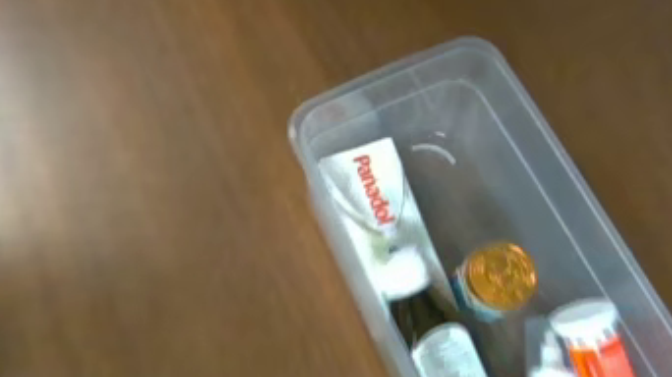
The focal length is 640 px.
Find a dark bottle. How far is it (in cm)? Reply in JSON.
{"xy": [437, 338], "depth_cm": 36.6}
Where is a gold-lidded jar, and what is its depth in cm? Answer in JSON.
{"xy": [498, 279], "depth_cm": 37.8}
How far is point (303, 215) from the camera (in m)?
0.454
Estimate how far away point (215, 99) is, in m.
0.488
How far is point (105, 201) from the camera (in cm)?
46.7
